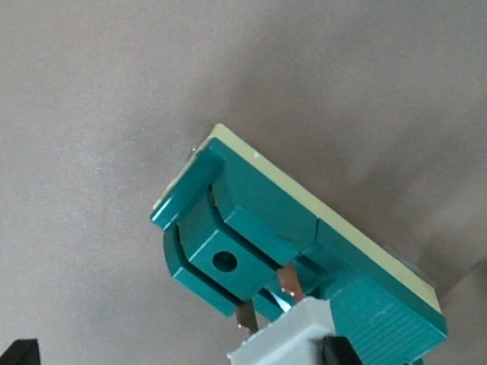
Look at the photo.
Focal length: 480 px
Q1. How far are the pincers' tips from the white handle at x=289, y=360? A rough figure will do.
A1. 38 mm

